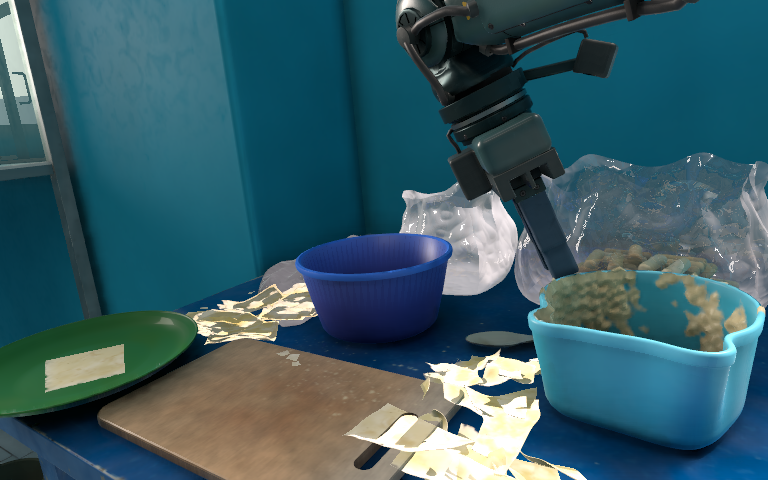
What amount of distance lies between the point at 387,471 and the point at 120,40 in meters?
0.780

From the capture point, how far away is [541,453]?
0.300 metres

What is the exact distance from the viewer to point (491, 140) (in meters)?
0.347

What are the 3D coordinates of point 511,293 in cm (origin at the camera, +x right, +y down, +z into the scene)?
(14.2, 5.9, 56.3)

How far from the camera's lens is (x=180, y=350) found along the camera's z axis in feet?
1.470

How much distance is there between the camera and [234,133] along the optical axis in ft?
2.282

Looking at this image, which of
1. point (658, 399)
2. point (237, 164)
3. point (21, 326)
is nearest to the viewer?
point (658, 399)

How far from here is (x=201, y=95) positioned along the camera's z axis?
713 millimetres

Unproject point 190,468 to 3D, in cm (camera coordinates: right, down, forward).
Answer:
(-11.8, 14.0, 31.0)

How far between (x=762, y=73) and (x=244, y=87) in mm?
635

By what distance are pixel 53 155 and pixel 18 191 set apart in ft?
0.902

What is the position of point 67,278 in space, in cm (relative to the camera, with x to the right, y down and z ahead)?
(-67.5, 8.2, 108.1)

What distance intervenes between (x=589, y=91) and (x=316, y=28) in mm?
427

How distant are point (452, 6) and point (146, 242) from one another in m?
0.734

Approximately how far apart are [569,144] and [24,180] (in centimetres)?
109.1

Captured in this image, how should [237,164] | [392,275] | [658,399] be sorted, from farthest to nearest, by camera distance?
[237,164]
[392,275]
[658,399]

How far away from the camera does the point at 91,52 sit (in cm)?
83.3

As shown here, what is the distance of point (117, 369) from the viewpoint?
448 mm

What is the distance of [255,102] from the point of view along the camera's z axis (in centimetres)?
71.1

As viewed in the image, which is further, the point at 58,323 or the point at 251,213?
the point at 58,323

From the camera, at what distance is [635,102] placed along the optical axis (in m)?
0.659

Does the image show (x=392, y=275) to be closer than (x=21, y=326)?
Yes

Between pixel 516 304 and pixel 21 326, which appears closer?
pixel 516 304
